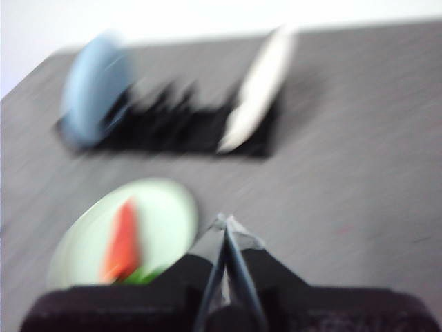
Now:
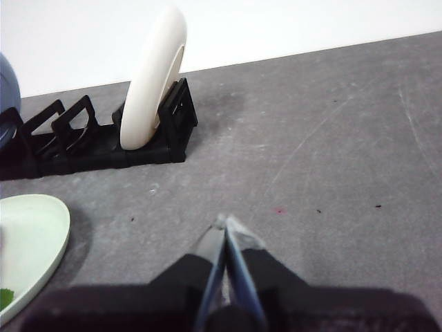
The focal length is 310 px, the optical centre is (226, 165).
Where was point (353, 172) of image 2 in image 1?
[421, 201]
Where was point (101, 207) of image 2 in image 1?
[210, 192]
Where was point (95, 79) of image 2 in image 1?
[183, 32]
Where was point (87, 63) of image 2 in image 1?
[177, 17]
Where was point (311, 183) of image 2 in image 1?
[382, 205]
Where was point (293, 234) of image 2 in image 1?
[361, 251]
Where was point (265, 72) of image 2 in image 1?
[354, 47]
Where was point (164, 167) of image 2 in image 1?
[256, 159]
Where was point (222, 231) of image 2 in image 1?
on the gripper
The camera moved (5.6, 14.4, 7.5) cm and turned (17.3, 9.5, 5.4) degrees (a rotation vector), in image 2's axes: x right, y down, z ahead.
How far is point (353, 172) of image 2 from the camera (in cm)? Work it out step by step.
Same point in image 1: (421, 201)
Lens distortion: small
Without the rotation = (421, 201) rotated by (-17.3, -9.5, -5.4) degrees = (373, 278)
Shift in y = 278 − 172 = 106 px
Pixels from centre = 278 − 165 = 113 px
Depth = (focal length × move down − pixels from centre × move ahead) / shift = (310 × 14.4 − 113 × 7.5) / 106 = (4464 − 847.5) / 106 = 3616.5 / 106 = 34.1 cm
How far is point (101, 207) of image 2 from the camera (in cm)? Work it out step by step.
Same point in image 1: (210, 192)
Lens distortion: small
Without the rotation = (210, 192) rotated by (-17.3, -9.5, -5.4) degrees = (162, 298)
Shift in y = 298 − 207 = 91 px
Pixels from centre = 298 − 165 = 133 px
Depth = (focal length × move down − pixels from centre × move ahead) / shift = (310 × 14.4 − 133 × 7.5) / 91 = (4464 − 997.5) / 91 = 3466.5 / 91 = 38.1 cm
